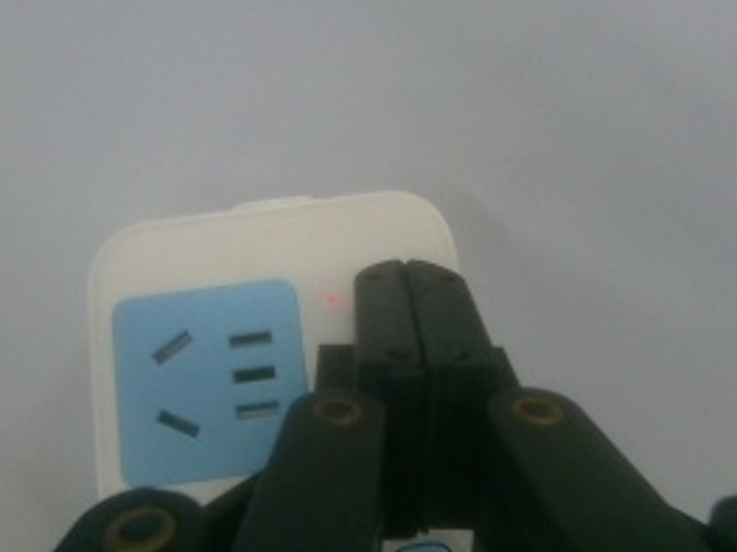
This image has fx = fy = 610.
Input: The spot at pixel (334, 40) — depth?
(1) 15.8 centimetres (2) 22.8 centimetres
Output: 1
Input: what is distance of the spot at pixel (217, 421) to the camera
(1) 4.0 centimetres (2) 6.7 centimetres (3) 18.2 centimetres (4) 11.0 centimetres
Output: 4
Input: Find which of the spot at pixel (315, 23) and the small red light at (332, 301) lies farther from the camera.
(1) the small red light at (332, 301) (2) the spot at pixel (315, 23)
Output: 2
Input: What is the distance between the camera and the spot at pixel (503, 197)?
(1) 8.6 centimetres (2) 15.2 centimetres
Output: 2
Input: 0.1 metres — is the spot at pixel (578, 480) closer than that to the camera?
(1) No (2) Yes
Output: 2
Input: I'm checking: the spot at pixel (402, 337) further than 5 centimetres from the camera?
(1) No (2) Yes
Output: 2
